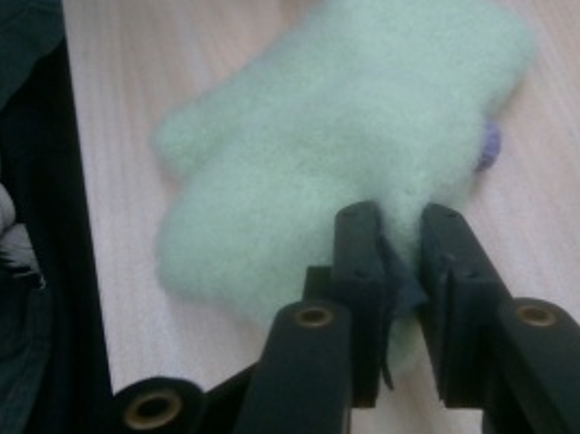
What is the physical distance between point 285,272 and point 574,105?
10.0 centimetres

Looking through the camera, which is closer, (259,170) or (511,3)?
(259,170)

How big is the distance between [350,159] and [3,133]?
227mm

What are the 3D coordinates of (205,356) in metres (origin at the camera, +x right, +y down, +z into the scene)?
(-0.021, 0.036, 0.126)

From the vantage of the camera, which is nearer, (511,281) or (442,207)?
(442,207)

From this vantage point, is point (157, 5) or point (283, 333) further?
point (157, 5)

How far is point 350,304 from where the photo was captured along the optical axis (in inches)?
2.72

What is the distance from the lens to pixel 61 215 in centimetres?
24.1

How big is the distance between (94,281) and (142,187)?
0.353ft

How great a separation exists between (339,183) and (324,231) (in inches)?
0.40

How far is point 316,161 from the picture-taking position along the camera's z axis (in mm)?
97

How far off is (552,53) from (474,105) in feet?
0.193

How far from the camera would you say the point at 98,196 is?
14.6cm

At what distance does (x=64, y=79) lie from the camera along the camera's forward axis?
0.259m

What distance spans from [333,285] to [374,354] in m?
0.012

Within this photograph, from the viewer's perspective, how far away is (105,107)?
0.510ft

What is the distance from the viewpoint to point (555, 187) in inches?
4.78

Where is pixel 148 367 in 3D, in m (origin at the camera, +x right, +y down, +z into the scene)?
(-0.036, 0.039, 0.127)

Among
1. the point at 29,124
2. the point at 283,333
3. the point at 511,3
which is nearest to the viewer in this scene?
the point at 283,333

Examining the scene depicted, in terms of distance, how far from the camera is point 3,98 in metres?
0.257

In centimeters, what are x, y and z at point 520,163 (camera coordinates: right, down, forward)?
(6.5, -1.5, 12.5)

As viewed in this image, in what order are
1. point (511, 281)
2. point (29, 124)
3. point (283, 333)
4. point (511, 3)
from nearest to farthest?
1. point (283, 333)
2. point (511, 281)
3. point (511, 3)
4. point (29, 124)

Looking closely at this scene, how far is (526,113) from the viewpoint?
129 millimetres
